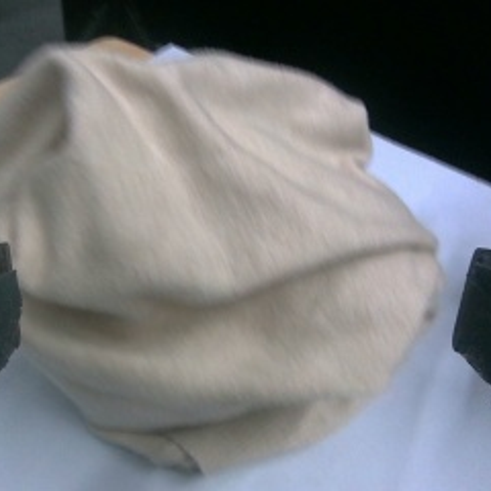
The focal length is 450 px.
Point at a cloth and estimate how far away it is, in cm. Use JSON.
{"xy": [191, 266], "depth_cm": 16.4}
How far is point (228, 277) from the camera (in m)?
0.17
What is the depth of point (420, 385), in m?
0.28
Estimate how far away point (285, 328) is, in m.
0.19
